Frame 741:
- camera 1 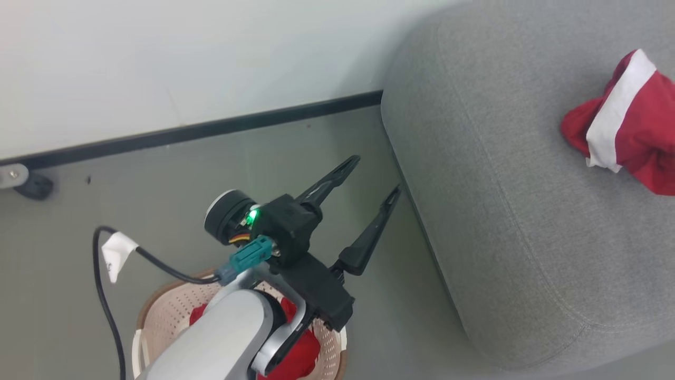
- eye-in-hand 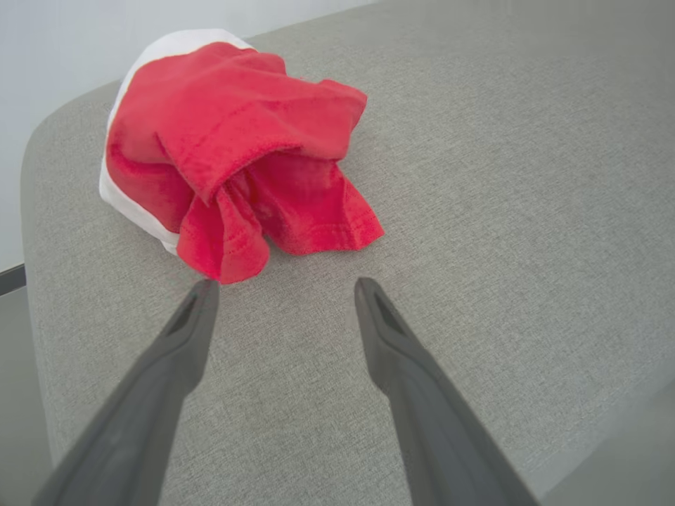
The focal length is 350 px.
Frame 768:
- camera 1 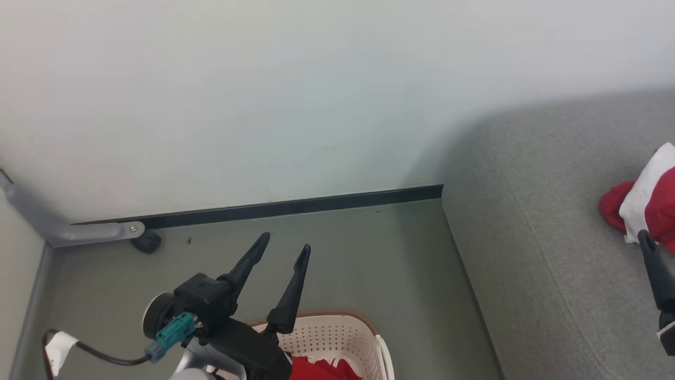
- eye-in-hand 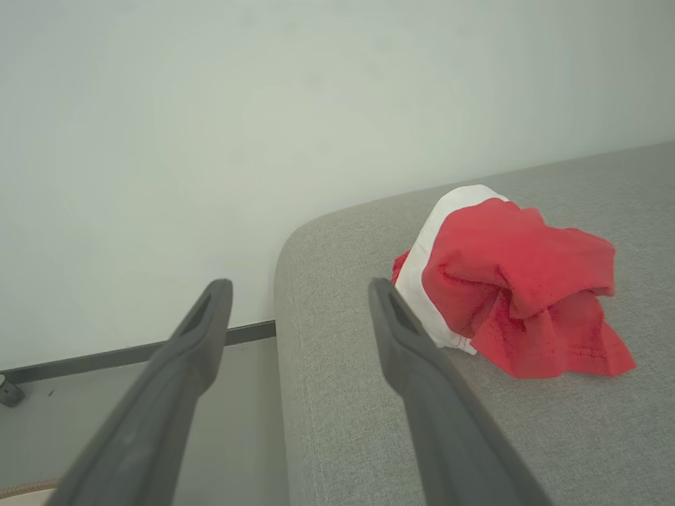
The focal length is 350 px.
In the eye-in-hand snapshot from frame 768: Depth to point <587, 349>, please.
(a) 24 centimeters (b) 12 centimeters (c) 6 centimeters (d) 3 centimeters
(a) 24 centimeters
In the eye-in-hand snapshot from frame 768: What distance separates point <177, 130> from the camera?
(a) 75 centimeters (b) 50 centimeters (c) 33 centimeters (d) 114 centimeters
(b) 50 centimeters
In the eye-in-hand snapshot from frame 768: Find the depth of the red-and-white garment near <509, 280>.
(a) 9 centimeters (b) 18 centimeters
(b) 18 centimeters
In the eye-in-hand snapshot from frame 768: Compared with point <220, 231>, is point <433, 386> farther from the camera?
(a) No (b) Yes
(a) No
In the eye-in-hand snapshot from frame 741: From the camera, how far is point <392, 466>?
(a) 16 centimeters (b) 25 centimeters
(a) 16 centimeters
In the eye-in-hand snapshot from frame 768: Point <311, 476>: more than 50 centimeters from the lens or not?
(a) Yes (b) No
(b) No
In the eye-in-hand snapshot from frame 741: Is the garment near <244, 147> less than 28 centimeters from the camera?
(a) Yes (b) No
(a) Yes
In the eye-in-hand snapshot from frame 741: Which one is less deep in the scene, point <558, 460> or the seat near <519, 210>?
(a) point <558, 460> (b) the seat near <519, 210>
(a) point <558, 460>
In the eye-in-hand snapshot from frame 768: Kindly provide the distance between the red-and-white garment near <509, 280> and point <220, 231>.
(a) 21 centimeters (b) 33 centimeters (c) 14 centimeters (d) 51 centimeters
(d) 51 centimeters
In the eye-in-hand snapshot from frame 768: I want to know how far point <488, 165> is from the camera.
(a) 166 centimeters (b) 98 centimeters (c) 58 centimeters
(c) 58 centimeters
